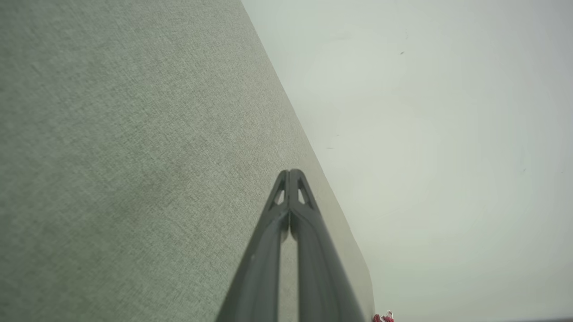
[request] Now find how far point <367, 222> is from point <489, 27>. (in cm)
[reply] 64.0cm.
[request] Camera distance of point <132, 229> in cm?
[reply] 12.9cm.
[request] What's the range from the camera to point <367, 222> in cm?
[reply] 80.2cm.
[request] Could you estimate how far point <404, 83> is from the camera in cm?
[reply] 54.8cm.
[request] I'd like the distance from the camera to point <203, 245>. (in cm)
[reply] 16.9cm.
[request] need distance point <404, 83> to point <500, 40>
(in cm)
[reply] 21.0cm.
